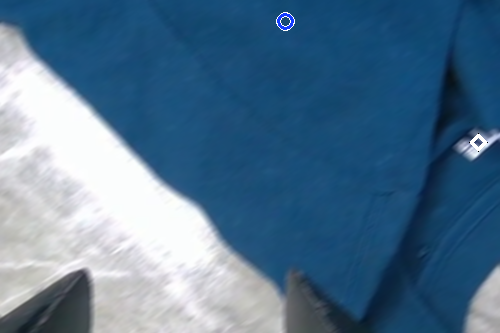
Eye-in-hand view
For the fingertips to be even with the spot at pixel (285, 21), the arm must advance 16.4cm.
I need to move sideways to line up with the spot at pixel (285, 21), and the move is 4.1cm to the right.
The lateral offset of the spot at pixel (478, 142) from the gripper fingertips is 12.5cm to the right.
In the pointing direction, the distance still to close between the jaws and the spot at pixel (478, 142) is 11.1cm.
